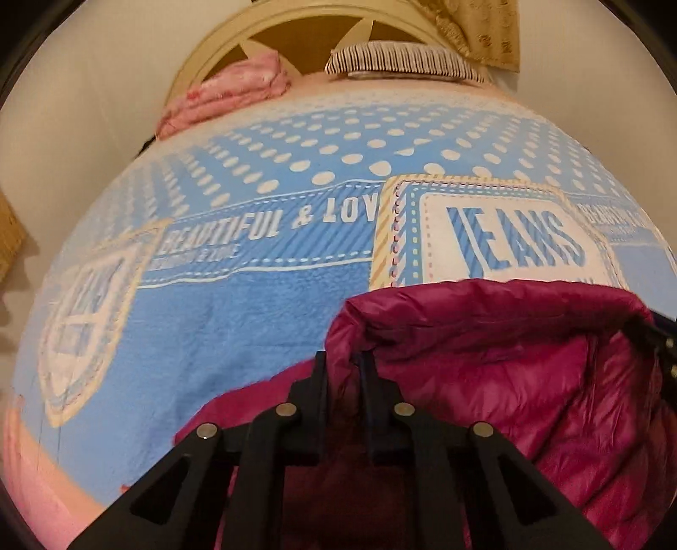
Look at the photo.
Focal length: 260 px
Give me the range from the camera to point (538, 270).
Approx. 8in.
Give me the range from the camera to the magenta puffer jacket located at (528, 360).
Approx. 5in.
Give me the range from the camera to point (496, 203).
Approx. 10in.
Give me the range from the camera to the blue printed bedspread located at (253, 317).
Approx. 8in.
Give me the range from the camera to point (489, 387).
Approx. 5in.
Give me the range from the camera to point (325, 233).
Approx. 10in.
